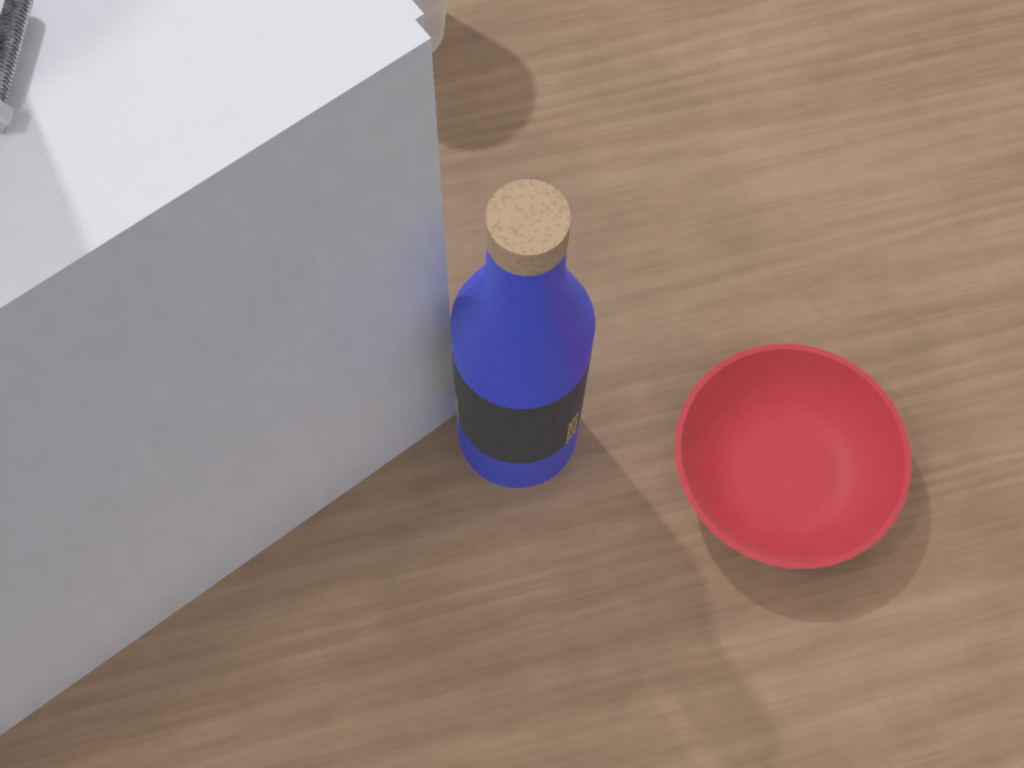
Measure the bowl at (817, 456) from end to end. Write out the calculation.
Real span ≈ 11.3 cm
Endpoints: (675, 456), (910, 456)
Apparent span = 910 − 675 = 235 px
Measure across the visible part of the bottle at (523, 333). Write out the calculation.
Real span ≈ 5.8 cm
Endpoints: (451, 333), (594, 333)
Apparent span = 594 − 451 = 143 px
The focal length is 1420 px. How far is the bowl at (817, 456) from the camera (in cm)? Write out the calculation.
Depth = focal length × real span ÷ apparent span = 1420 × 11.3 ÷ 235 = 68.3 cm
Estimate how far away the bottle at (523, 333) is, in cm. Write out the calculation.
Depth = focal length × real span ÷ apparent span = 1420 × 5.8 ÷ 143 = 57.6 cm
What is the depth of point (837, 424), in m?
0.711
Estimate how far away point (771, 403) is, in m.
0.716
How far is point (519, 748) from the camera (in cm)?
66.0
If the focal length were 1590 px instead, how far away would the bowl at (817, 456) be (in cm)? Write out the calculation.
Depth = focal length × real span ÷ apparent span = 1590 × 11.3 ÷ 235 = 76.5 cm
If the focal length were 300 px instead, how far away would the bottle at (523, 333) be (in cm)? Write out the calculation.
Depth = focal length × real span ÷ apparent span = 300 × 5.8 ÷ 143 = 12.2 cm
